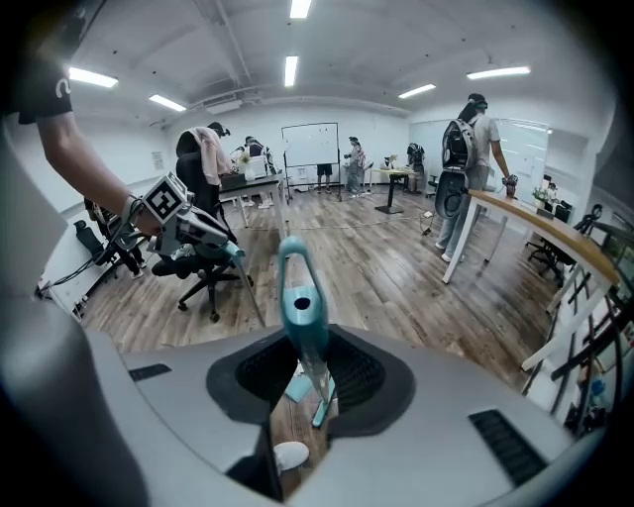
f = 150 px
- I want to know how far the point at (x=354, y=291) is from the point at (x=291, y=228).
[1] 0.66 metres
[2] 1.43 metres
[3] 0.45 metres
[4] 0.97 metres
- 2
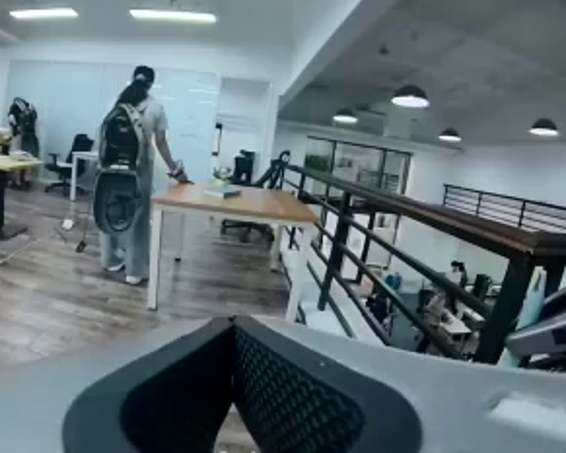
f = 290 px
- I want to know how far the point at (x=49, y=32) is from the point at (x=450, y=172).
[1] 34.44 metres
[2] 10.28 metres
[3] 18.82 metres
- 2
